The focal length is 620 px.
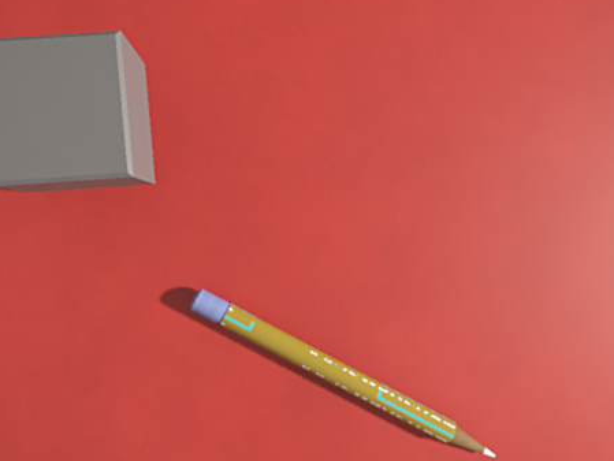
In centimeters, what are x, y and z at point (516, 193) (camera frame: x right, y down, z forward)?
(6.9, -1.2, 21.0)

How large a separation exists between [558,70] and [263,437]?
0.509 ft

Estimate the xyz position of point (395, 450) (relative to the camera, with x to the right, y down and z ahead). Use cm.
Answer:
(3.0, 7.5, 20.9)

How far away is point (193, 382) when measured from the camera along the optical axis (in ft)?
0.664

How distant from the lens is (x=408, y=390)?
20.9 cm

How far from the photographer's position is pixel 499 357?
0.692 feet

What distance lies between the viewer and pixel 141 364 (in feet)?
0.660

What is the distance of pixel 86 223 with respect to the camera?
0.199m

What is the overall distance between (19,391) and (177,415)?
2.05 inches

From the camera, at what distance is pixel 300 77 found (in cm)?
20.4

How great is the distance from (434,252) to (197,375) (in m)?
0.089

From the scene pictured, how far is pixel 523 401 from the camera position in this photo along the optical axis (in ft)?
0.695

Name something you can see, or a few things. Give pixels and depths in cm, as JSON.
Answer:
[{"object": "block", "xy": [64, 112], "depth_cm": 16.1}, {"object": "pen", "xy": [332, 371], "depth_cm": 19.9}]

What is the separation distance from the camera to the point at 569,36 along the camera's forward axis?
0.691 ft
